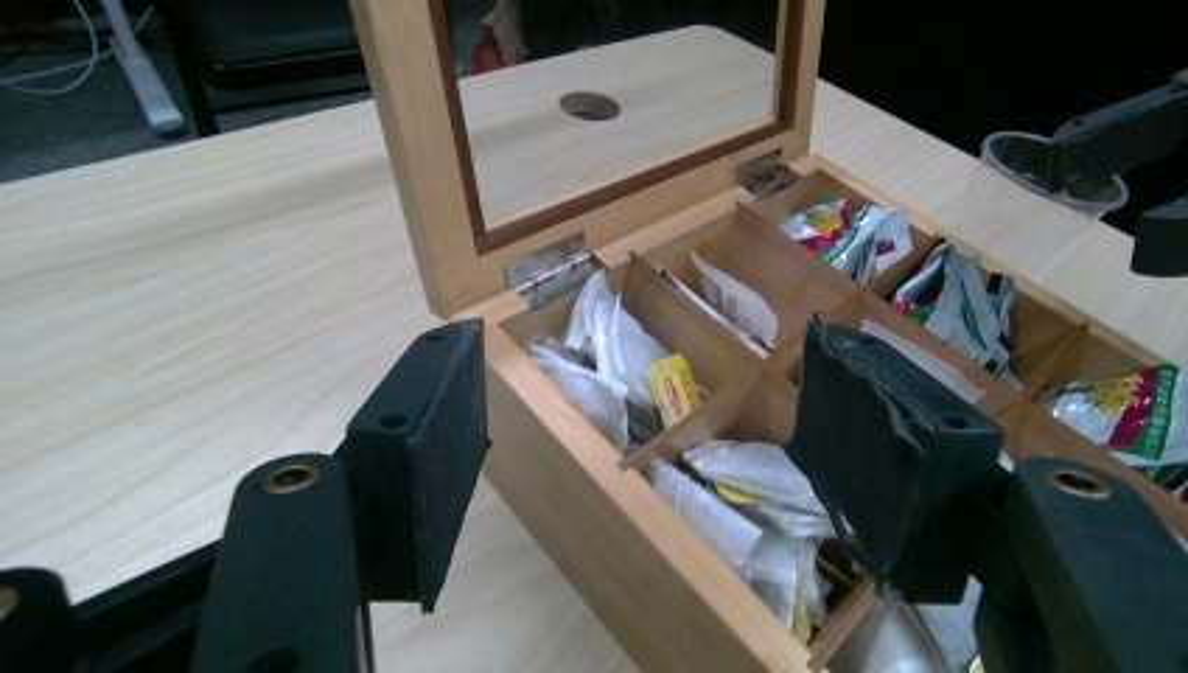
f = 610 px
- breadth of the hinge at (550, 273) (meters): 0.018
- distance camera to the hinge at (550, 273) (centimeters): 23.3
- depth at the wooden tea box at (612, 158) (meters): 0.249
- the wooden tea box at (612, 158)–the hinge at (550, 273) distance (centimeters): 5.7
